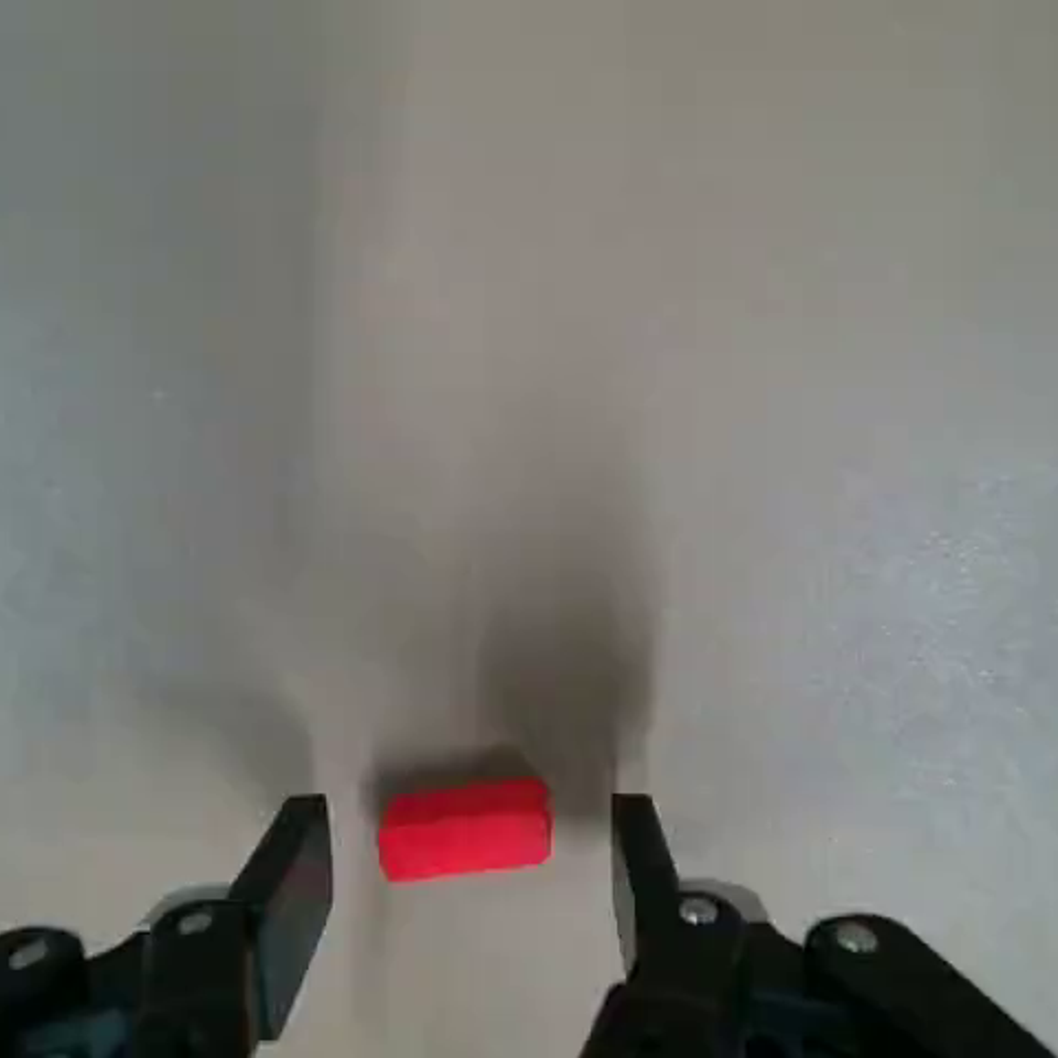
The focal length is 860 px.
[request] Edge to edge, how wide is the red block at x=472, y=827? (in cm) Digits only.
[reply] 1.5
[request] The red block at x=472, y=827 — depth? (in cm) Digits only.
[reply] 15.8
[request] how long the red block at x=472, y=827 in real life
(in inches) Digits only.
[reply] 1.3
